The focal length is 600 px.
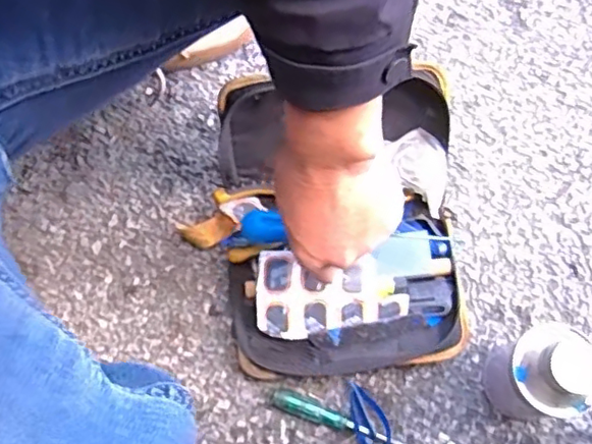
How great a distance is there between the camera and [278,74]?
311 mm

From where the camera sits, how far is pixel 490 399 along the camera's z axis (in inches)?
19.94

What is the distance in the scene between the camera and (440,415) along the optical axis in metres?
0.506

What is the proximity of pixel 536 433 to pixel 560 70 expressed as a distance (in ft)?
1.193

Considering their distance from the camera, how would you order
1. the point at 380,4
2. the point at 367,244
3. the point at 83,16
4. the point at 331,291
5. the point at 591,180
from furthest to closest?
the point at 591,180, the point at 331,291, the point at 367,244, the point at 83,16, the point at 380,4

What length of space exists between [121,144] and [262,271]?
0.210 metres

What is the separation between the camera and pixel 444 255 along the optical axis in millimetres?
525

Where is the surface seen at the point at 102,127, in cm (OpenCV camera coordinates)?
(-19.0, -9.3, 60.9)

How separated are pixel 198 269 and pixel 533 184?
32.9 cm

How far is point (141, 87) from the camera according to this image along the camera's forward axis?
620 millimetres

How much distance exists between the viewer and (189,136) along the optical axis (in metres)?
0.605

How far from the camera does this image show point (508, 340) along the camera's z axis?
0.524 metres

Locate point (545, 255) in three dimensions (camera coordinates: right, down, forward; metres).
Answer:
(0.232, 0.031, 0.547)

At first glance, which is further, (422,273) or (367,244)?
(422,273)

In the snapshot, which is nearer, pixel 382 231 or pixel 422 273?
pixel 382 231

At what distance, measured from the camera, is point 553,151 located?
22.97 inches

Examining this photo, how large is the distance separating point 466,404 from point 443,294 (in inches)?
3.77

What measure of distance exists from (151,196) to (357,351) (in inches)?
9.65

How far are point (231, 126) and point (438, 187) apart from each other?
0.187 metres

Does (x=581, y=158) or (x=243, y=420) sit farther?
(x=581, y=158)

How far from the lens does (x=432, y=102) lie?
1.685 ft

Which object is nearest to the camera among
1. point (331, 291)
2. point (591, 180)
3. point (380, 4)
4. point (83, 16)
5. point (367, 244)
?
point (380, 4)

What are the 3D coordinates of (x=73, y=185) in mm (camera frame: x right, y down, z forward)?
(-211, -34, 590)
